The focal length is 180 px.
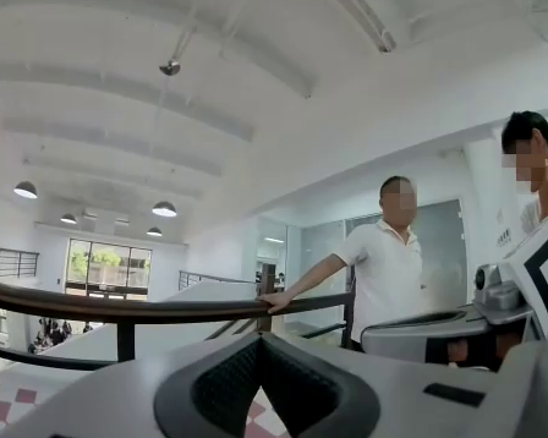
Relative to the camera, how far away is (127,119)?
2.586 metres

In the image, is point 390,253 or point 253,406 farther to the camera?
point 390,253

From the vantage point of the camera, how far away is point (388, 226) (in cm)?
82.0

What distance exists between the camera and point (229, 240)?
3837 mm

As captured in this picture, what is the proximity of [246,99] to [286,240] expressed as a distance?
2.919m

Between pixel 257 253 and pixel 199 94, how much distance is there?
2.924 m

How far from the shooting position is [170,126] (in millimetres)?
2935

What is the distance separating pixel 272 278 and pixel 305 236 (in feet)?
7.104

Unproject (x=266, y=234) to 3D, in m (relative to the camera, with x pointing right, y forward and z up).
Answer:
(-0.172, 3.998, -0.331)

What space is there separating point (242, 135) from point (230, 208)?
1.404 meters

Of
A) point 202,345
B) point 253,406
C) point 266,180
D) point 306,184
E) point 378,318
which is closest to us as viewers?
point 202,345

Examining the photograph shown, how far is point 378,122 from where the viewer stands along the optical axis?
5.042 ft

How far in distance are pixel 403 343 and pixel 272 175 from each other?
2691 mm

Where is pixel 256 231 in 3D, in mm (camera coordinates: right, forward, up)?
(-350, 3624, -251)

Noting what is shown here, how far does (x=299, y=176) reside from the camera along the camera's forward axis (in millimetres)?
2248

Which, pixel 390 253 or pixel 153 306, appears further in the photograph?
pixel 390 253

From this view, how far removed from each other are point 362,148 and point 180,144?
11.099ft

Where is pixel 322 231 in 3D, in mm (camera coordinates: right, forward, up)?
(1081, 4068, -275)

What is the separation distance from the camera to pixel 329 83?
6.877 feet

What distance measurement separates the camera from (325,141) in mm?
2002

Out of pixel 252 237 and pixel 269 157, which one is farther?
pixel 252 237

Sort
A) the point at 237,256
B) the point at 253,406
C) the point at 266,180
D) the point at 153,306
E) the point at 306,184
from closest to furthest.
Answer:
1. the point at 253,406
2. the point at 153,306
3. the point at 306,184
4. the point at 266,180
5. the point at 237,256

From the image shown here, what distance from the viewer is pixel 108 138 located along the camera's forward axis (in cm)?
282.6
